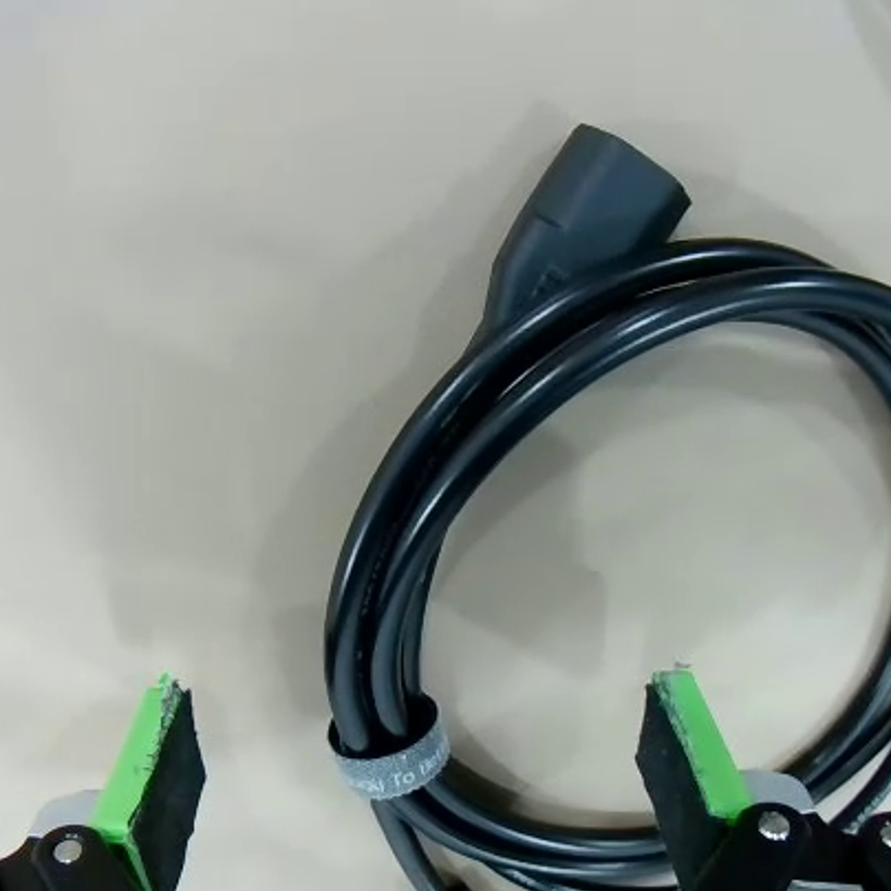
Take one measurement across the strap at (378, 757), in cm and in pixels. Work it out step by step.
True span ≈ 2.1 cm
Endpoints: (340, 770), (446, 737)
Apparent span = √((446 - 340)² + (770 - 737)²) = 111 px
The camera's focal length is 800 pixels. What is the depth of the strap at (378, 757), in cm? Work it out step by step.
Distance from the camera = focal length · true span / apparent span = 800 · 2.1 / 111 = 15.1 cm
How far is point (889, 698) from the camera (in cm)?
16.4
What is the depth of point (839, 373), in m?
0.142
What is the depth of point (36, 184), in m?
0.127
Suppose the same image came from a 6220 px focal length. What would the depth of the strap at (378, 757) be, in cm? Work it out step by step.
Distance from the camera = focal length · true span / apparent span = 6220 · 2.1 / 111 = 117.7 cm
